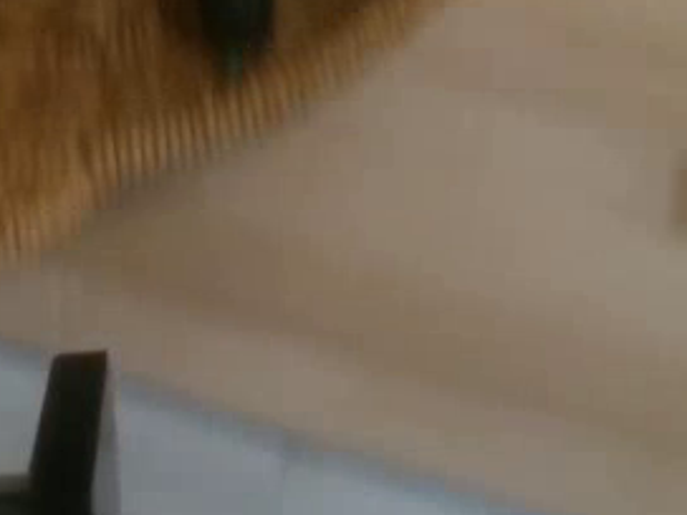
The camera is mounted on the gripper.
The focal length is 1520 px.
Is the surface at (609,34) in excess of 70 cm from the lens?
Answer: no
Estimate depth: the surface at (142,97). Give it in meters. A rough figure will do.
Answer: 0.35 m
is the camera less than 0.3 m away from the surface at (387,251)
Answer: no
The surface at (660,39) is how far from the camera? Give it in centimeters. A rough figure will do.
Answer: 38 cm
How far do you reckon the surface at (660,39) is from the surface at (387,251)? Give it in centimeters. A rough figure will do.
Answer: 9 cm
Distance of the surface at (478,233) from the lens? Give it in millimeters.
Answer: 375 mm
